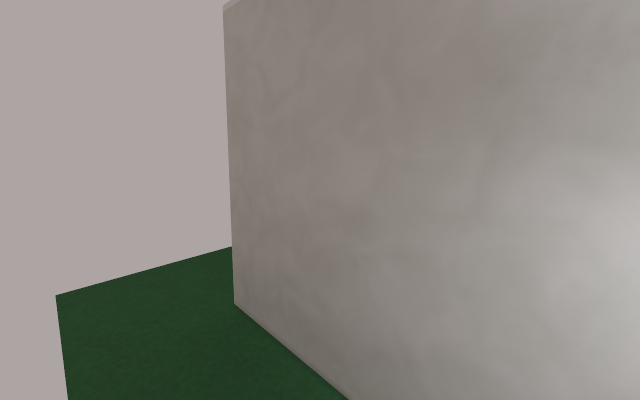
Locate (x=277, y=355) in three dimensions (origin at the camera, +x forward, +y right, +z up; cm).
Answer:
(217.0, -36.2, -132.6)

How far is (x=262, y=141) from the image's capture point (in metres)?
2.114

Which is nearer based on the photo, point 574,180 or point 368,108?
point 574,180

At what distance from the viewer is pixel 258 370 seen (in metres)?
2.020

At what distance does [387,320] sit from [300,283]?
75.3cm

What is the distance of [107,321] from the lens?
2.509 m

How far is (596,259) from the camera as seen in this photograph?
88.7cm

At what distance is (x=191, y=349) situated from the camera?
2203 mm

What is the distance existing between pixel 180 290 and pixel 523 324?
129.52 inches

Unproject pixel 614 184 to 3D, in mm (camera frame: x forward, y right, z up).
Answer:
(837, 969, 51)

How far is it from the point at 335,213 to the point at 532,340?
1106mm

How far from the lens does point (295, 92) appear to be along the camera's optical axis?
1.781 meters

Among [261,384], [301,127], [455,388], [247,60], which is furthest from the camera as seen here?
[247,60]

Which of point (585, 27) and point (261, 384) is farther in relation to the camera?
point (261, 384)

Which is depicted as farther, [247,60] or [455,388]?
[247,60]

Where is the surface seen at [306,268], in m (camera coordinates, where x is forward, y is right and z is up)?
(1.940, -0.103, -0.522)

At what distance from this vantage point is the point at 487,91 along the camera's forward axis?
1.037 m

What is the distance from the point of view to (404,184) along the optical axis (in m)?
1.327

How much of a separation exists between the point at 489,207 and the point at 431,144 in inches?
14.74

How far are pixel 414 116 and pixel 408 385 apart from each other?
1.492m

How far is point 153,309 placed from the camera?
106.77 inches

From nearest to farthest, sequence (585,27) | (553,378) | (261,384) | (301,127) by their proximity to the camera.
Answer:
(585,27) → (553,378) → (301,127) → (261,384)

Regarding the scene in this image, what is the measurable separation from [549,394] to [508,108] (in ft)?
3.797
